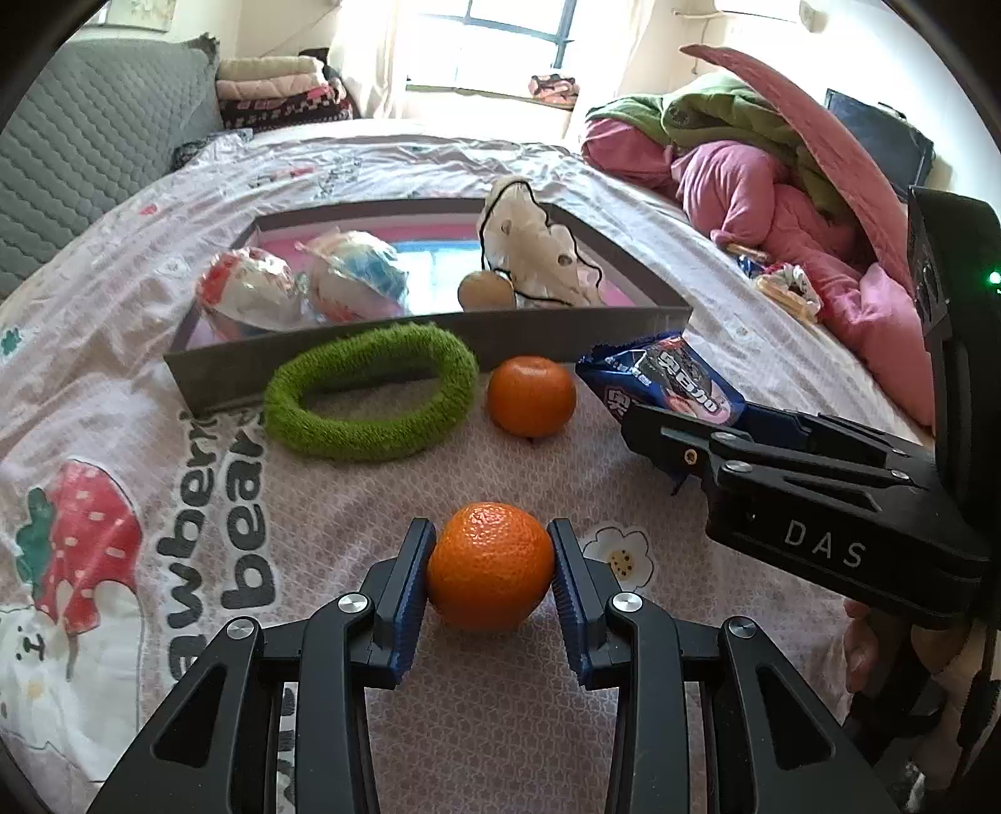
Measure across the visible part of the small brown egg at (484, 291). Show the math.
True size ≈ 3.1 cm
Edges: (457, 293), (513, 289)
Size in pixels = √((513 − 457)² + (293 − 289)²) = 56 px
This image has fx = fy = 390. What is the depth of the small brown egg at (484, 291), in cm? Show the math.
Distance = focal length × true size ÷ size in pixels = 390 × 3.1 ÷ 56 = 21.6 cm
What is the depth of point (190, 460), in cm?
12.8
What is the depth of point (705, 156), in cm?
54.3
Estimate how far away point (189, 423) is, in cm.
14.1
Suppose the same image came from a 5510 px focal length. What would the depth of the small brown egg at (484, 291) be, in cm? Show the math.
Distance = focal length × true size ÷ size in pixels = 5510 × 3.1 ÷ 56 = 305.0 cm
